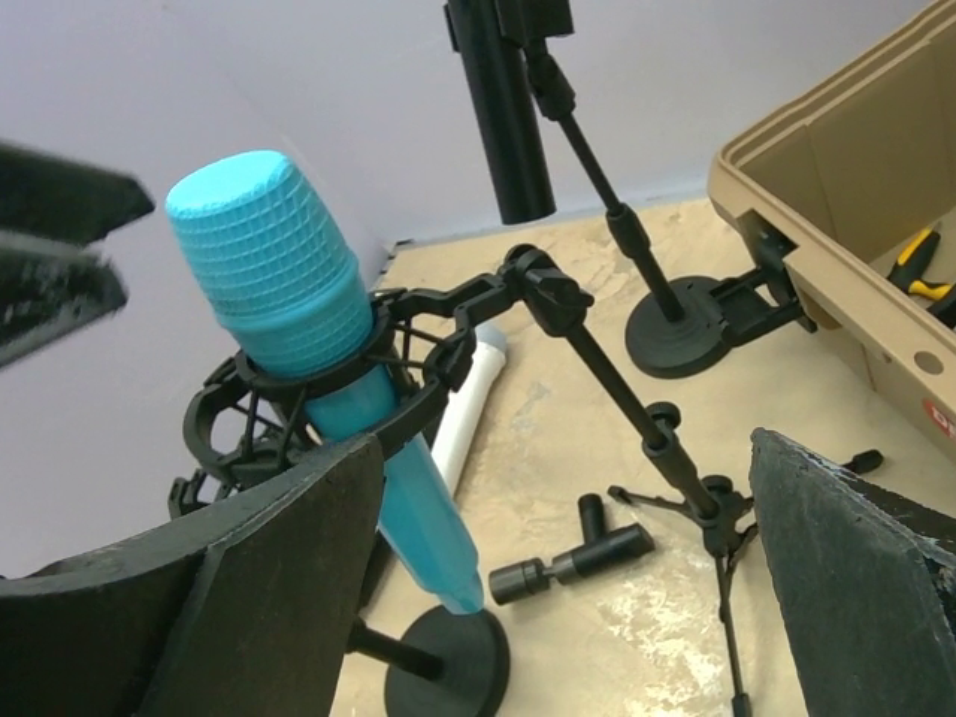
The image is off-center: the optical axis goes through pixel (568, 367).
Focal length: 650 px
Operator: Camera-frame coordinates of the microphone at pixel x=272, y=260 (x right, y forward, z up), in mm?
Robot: (-81, 178, 29)
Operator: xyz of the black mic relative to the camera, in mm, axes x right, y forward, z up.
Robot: (-43, 365, 176)
